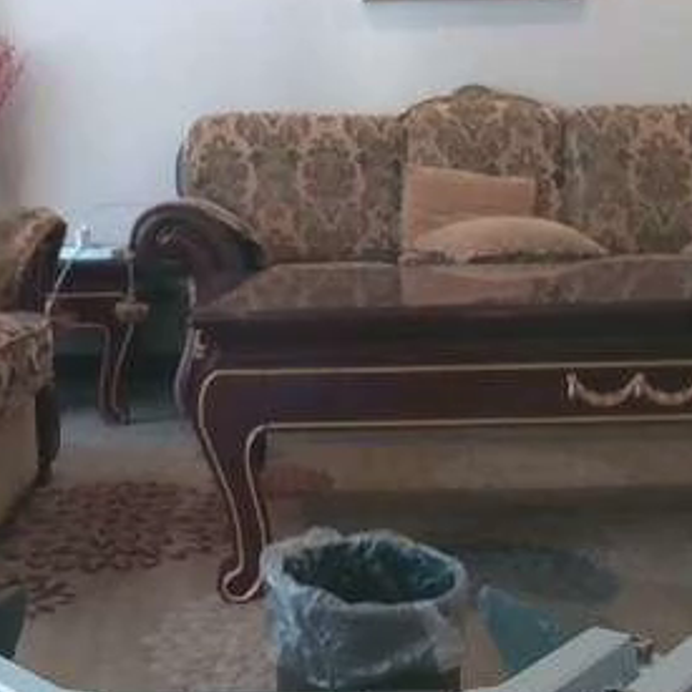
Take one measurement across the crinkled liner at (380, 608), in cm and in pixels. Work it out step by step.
True span ≈ 21.7 cm
Endpoints: (267, 608), (464, 608)
Apparent span = 464 - 267 = 197 px
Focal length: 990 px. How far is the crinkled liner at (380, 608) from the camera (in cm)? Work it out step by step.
Depth = focal length × true span / apparent span = 990 × 21.7 / 197 = 109.1 cm
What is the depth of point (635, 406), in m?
1.65
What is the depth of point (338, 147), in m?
3.41
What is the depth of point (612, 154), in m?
3.34
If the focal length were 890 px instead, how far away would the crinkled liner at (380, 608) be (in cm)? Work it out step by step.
Depth = focal length × true span / apparent span = 890 × 21.7 / 197 = 98.0 cm
